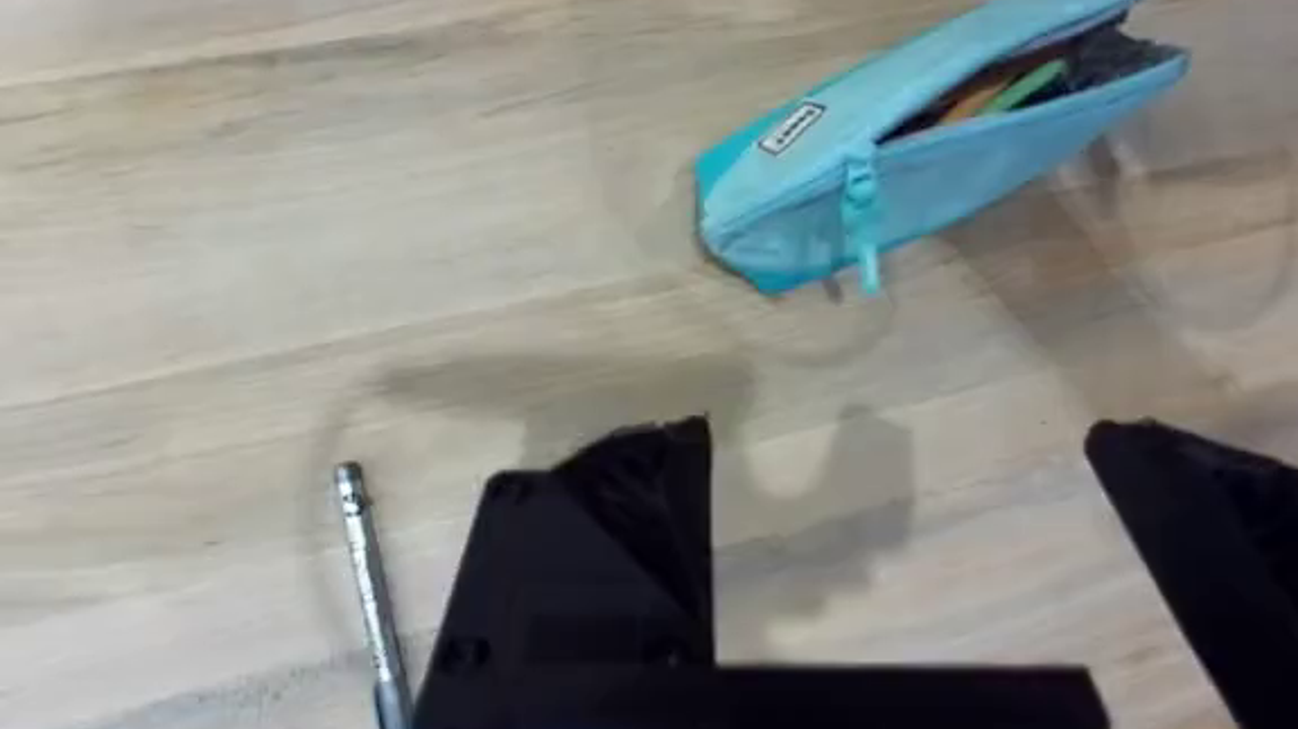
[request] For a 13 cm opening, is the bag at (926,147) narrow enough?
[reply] Yep
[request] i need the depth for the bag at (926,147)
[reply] 33.3 cm
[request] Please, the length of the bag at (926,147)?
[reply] 22.3 cm
